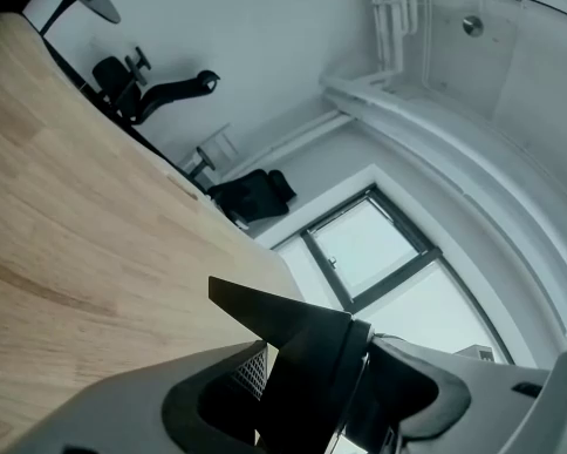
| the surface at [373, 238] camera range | 155.8 centimetres. |
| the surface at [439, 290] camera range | 107.3 centimetres. |
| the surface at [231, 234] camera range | 62.6 centimetres. |
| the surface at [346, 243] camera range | 167.0 centimetres. |
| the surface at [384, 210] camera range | 159.7 centimetres. |
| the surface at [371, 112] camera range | 149.7 centimetres. |
